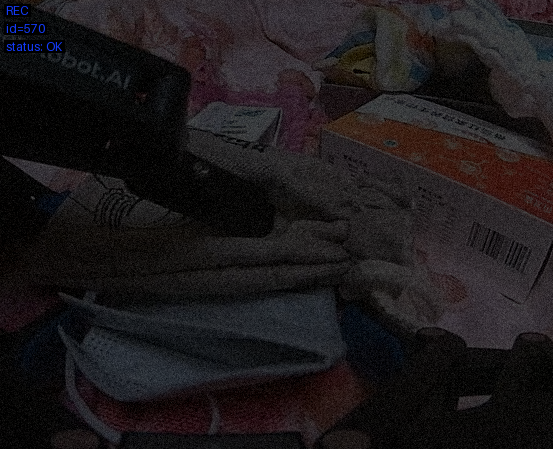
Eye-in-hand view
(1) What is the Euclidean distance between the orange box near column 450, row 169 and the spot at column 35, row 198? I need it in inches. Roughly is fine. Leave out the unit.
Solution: 7
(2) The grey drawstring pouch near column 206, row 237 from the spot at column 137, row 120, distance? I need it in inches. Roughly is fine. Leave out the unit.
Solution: 2
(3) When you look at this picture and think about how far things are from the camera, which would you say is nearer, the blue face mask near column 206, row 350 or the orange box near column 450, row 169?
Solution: blue face mask
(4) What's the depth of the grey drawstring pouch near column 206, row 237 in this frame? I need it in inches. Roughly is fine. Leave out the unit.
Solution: 5
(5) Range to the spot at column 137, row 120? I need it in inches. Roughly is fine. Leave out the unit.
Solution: 3
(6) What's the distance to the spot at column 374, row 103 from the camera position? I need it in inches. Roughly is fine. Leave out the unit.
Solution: 10
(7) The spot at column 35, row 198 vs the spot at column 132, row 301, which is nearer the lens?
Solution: spot at column 132, row 301
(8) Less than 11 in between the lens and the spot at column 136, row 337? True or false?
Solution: True
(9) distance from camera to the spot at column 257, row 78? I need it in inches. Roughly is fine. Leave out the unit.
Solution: 14
